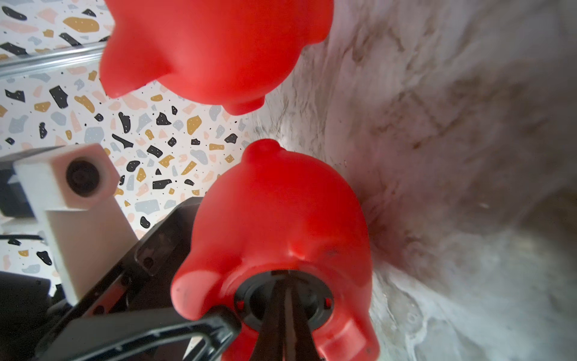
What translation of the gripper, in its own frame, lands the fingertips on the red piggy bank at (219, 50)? left: 2.8 cm, up: 9.5 cm and forward: 3.4 cm
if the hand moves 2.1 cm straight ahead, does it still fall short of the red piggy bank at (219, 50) yes
